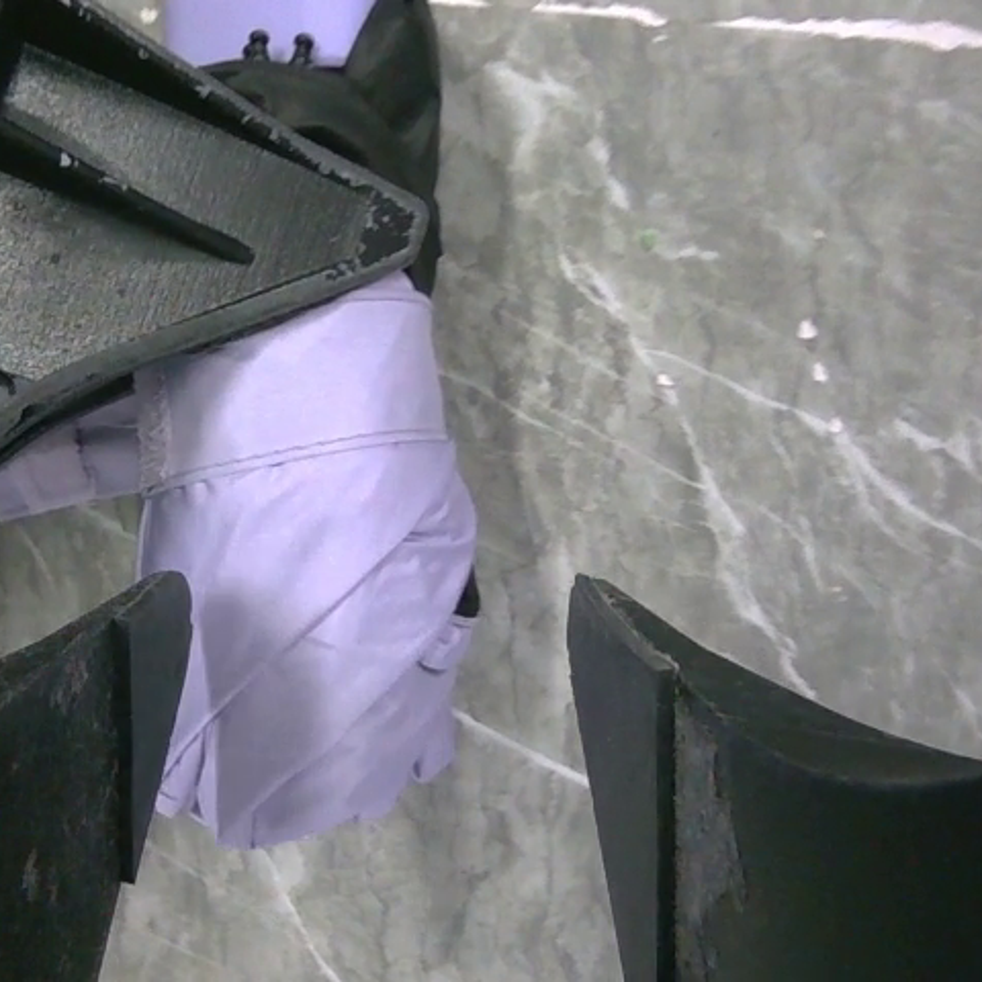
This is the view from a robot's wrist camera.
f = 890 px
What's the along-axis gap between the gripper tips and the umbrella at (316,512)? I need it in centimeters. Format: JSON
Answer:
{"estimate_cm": 1.8}
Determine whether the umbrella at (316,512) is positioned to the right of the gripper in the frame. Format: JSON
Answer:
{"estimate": false}
